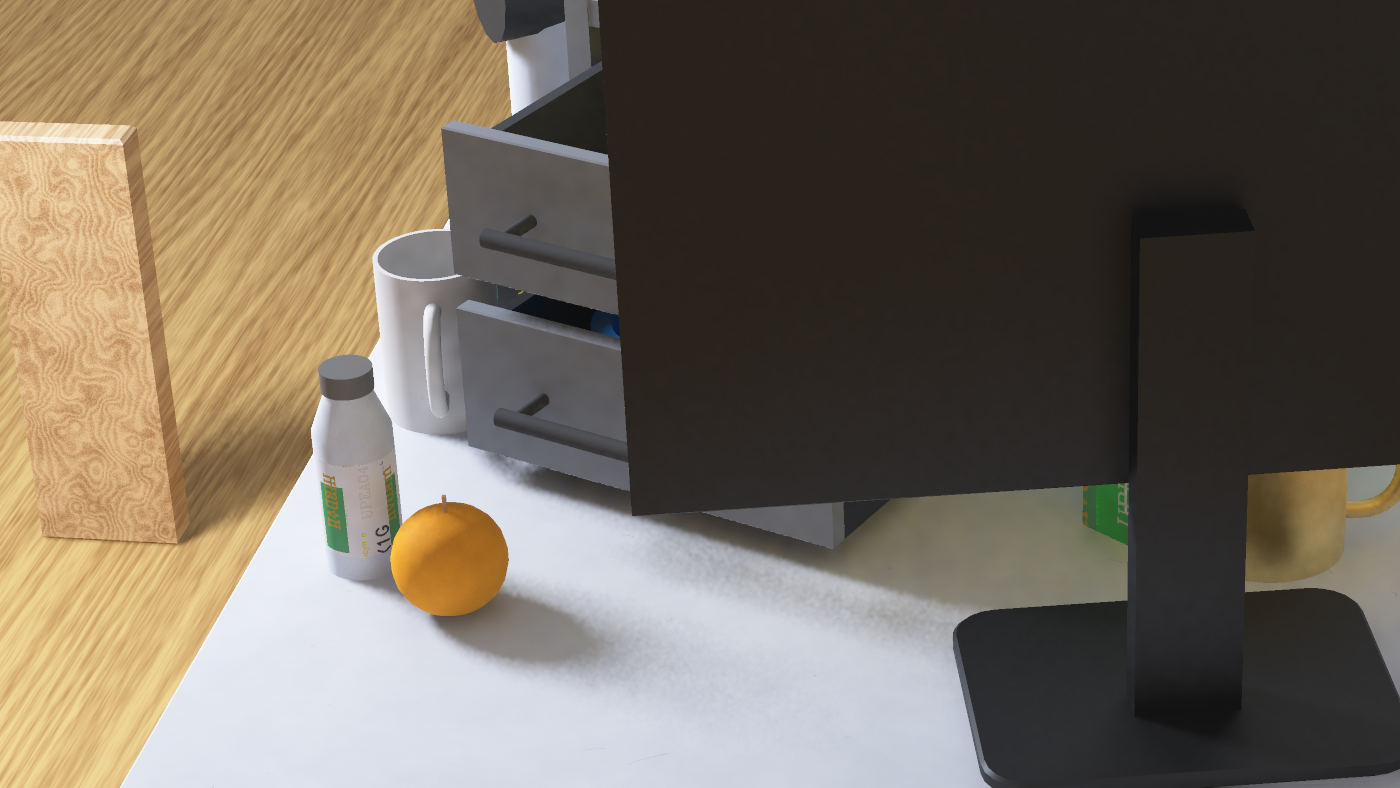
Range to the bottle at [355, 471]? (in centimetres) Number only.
192
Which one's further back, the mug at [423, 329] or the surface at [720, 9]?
mug at [423, 329]
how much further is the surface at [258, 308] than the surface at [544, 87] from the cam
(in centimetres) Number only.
172
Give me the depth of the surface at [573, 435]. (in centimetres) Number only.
195
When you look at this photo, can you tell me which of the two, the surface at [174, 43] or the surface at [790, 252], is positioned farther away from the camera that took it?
surface at [174, 43]
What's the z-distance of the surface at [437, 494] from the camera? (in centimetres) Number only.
204
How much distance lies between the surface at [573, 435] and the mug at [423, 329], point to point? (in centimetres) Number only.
15
